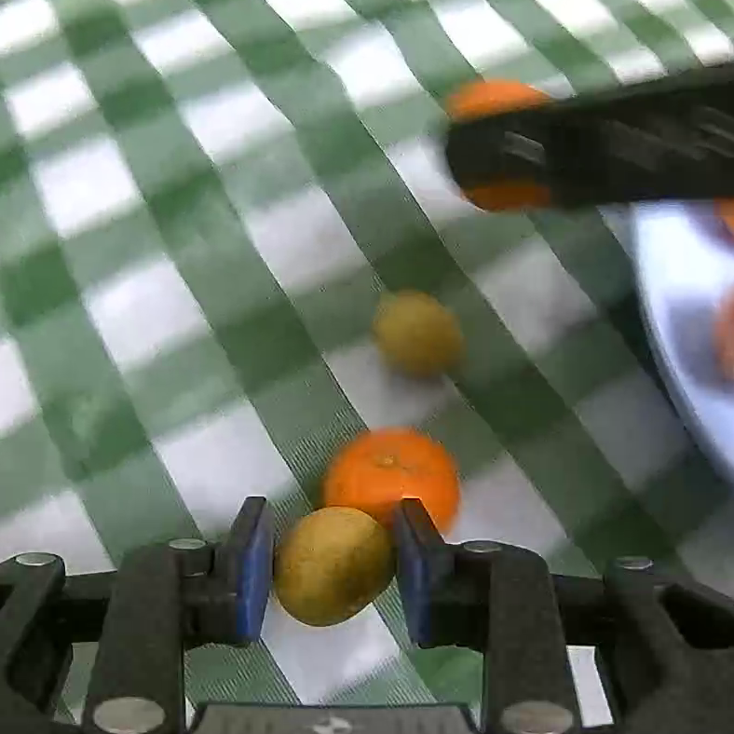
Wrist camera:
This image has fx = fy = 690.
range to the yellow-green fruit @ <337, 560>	13.4 centimeters
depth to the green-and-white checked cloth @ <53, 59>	26.4 centimeters
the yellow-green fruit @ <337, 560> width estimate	2.6 centimeters
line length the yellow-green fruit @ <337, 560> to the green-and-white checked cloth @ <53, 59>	24.6 centimeters
